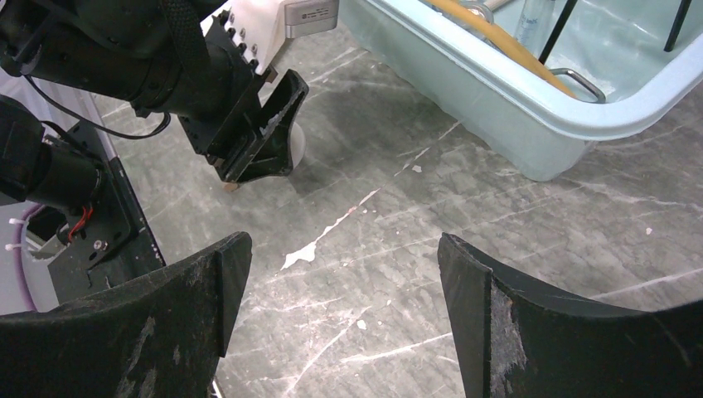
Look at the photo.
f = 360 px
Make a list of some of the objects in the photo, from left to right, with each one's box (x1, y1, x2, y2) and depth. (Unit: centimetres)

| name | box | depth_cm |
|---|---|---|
| light blue plastic bin | [340, 0, 703, 181] | 19.5 |
| metal handle | [550, 68, 606, 104] | 26.2 |

